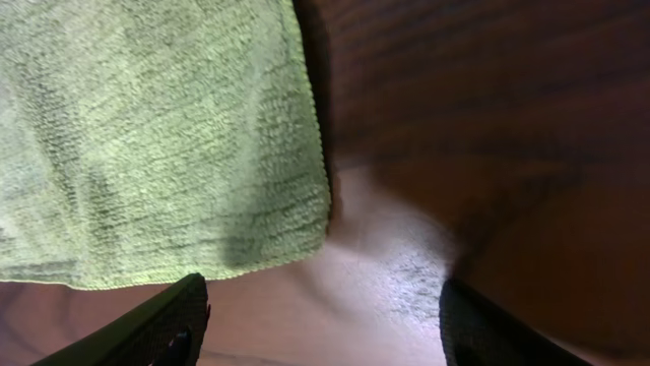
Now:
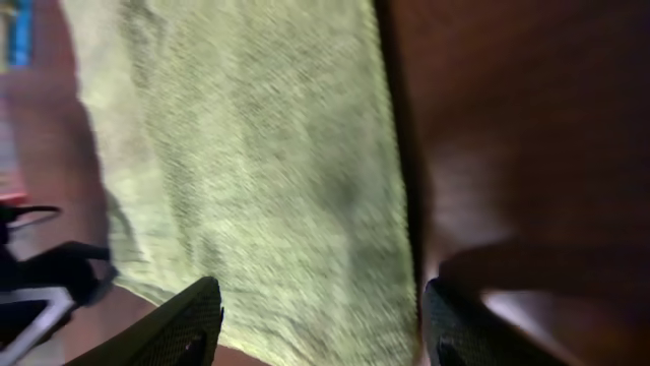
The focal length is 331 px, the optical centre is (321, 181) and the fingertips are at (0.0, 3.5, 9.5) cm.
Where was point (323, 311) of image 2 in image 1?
[234, 190]
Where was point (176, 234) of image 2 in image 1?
[49, 176]
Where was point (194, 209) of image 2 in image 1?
[69, 141]
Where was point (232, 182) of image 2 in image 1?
[113, 93]
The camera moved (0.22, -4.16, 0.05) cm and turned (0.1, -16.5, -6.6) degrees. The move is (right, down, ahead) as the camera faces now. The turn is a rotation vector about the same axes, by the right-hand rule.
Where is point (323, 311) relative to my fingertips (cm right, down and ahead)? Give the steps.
In image 1: (234, 190)
Lens distortion: small
With the camera's turn undone = (234, 190) rotated by (-0.1, 16.5, 6.6) degrees = (331, 186)
Parallax in y = 186 − 311 = -125 px
Pixels from centre = 186 − 181 = 5 px
Depth = (focal length × move down − pixels from centre × move ahead) ÷ parallax = (331 × (-4.16) − 5 × 0.05) ÷ (-125) = (-1376.96 − 0.25) ÷ (-125) = -1377.21 ÷ (-125) = 11.0 cm
Right of the camera = (x − centre x) × depth ÷ focal length = (323 − 321) × 11.0 ÷ 331 = 0.1 cm
Down from the camera = (y − centre y) × depth ÷ focal length = (311 − 181) × 11.0 ÷ 331 = 4.3 cm
Offset = (right, down, depth) − fingertips = (0.1, 4.3, 11.0) − (0.0, 3.5, 9.5) = (0.1, 0.8, 1.5) cm
Is that point where the fingertips would close? maybe
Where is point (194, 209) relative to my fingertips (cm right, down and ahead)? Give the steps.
In image 1: (69, 141)
Lens distortion: small
With the camera's turn undone = (69, 141) rotated by (-0.1, 16.5, 6.6) degrees = (200, 128)
Parallax in y = 128 − 209 = -81 px
Pixels from centre = 128 − 181 = -53 px
Depth = (focal length × move down − pixels from centre × move ahead) ÷ parallax = (331 × (-4.16) − (-53) × 0.05) ÷ (-81) = (-1376.96 − (-2.65)) ÷ (-81) = -1374.31 ÷ (-81) = 17.0 cm
Right of the camera = (x − centre x) × depth ÷ focal length = (194 − 321) × 17.0 ÷ 331 = -6.5 cm
Down from the camera = (y − centre y) × depth ÷ focal length = (209 − 181) × 17.0 ÷ 331 = 1.4 cm
Offset = (right, down, depth) − fingertips = (-6.5, 1.4, 17.0) − (0.0, 3.5, 9.5) = (-6.5, -2.1, 7.5) cm
Is that point where the fingertips would close? no
